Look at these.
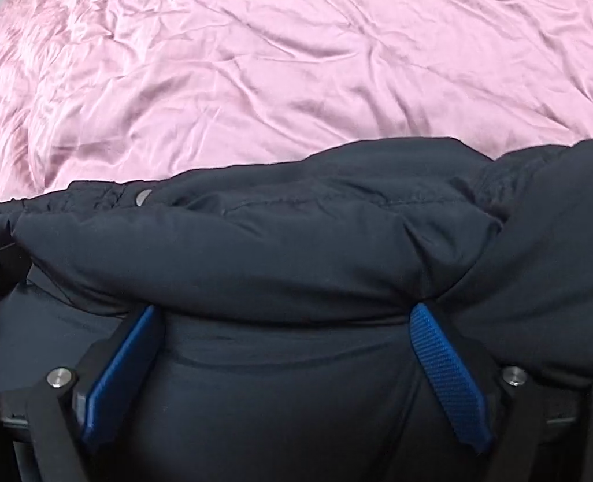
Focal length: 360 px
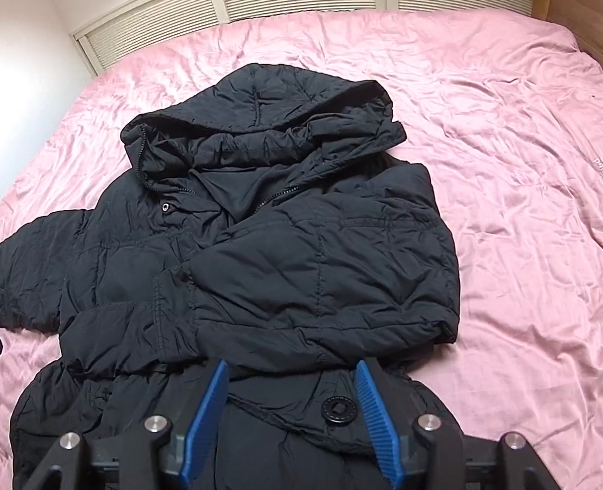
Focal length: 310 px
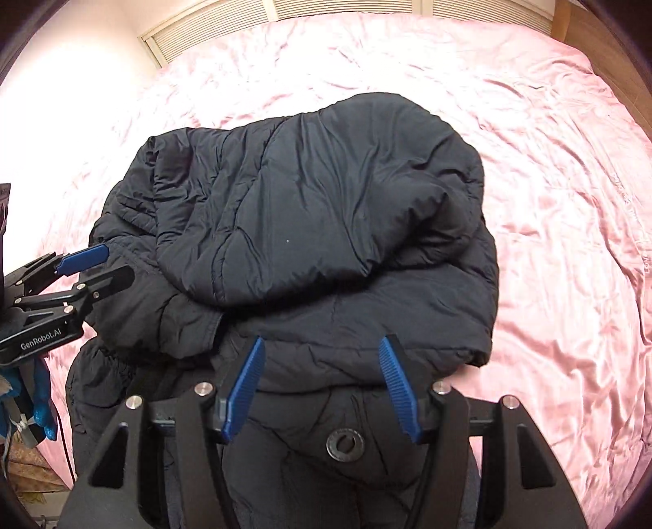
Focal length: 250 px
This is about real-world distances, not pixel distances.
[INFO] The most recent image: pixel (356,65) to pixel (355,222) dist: 465 mm
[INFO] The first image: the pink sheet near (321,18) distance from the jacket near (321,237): 241 mm
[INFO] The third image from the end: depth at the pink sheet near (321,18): 258 mm
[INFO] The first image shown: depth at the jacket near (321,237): 106 mm
